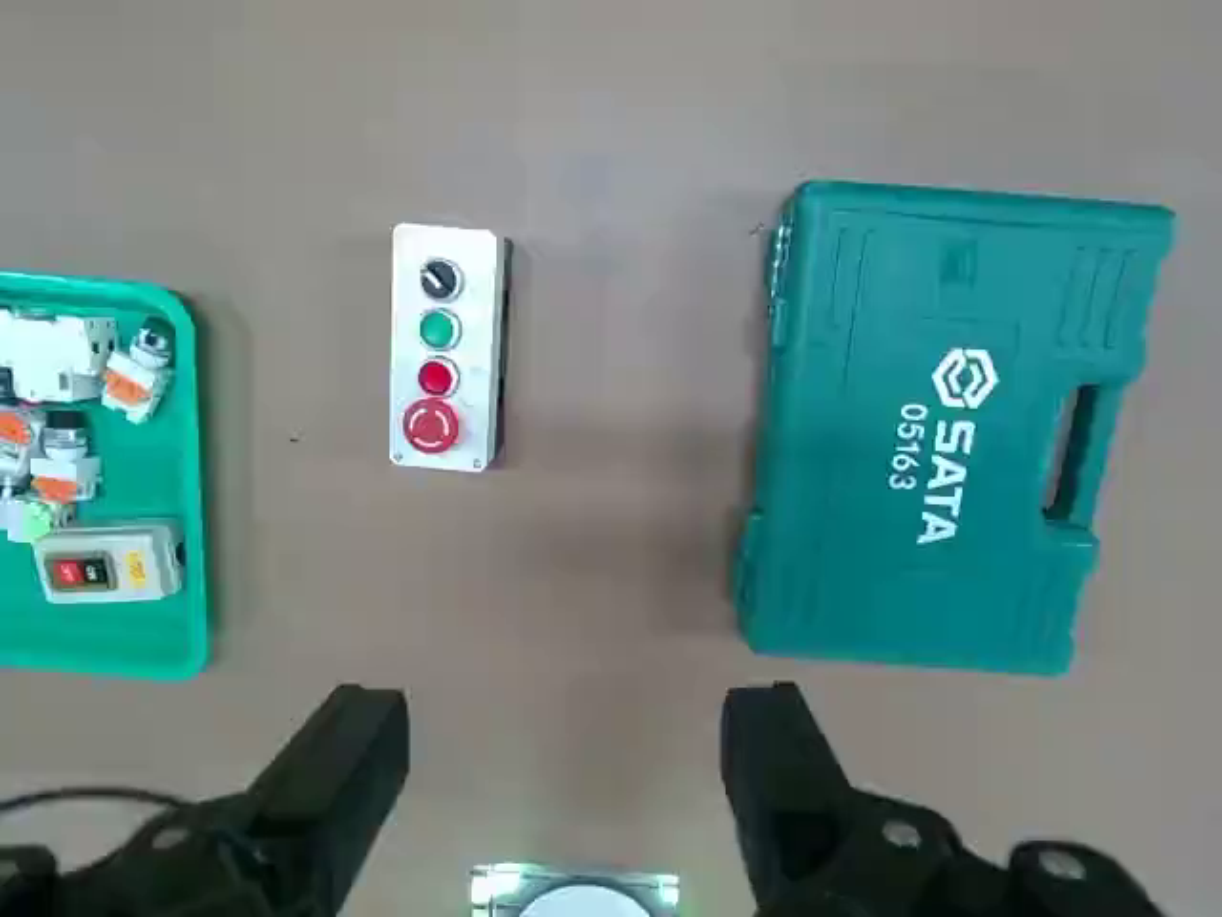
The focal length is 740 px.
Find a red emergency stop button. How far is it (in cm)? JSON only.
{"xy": [430, 426], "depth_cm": 51.9}
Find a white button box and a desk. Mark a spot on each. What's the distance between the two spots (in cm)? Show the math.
White button box: pixel (405, 342), depth ~ 51.5 cm
Desk: pixel (592, 58), depth ~ 53.0 cm
Difference across the image ~ 24.6 cm
Depth difference = 53.0 - 51.5 = 1.5 cm
Distance = sqrt(difference across the image**2 + depth difference**2) = sqrt(24.6**2 + 1.5**2) = 24.6 cm
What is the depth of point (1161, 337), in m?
0.564
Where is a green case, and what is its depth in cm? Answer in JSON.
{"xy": [898, 621], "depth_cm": 55.1}
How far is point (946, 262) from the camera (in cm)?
48.8
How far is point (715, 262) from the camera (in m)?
0.562
